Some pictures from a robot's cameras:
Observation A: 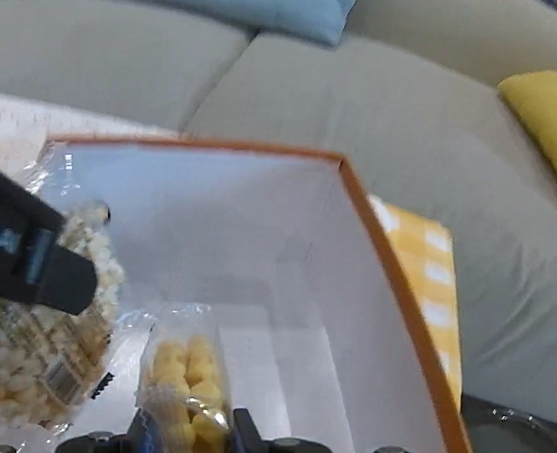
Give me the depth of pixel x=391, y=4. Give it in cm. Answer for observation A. 100.3 cm
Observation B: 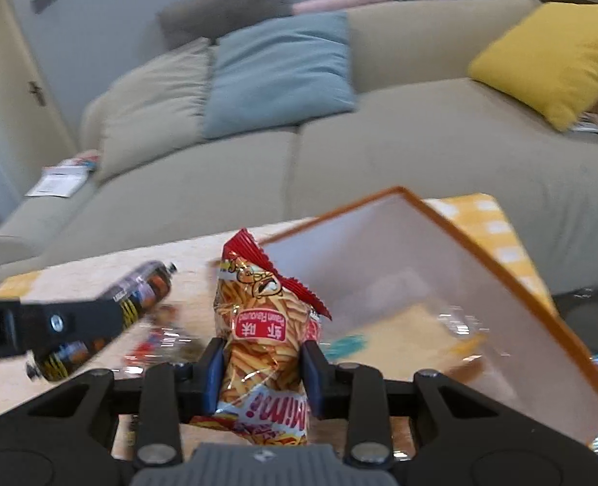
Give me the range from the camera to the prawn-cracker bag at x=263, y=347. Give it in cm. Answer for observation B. 12.2 cm
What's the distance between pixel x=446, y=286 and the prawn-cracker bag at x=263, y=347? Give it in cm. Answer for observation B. 26.5 cm
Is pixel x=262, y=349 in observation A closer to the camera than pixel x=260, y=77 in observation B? yep
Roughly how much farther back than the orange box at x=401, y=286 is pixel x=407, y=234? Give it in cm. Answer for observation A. 22.8 cm
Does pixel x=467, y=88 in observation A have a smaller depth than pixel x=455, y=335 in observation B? nope
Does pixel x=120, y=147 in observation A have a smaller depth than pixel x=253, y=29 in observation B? yep
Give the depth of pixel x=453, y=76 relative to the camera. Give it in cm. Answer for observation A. 93.4 cm
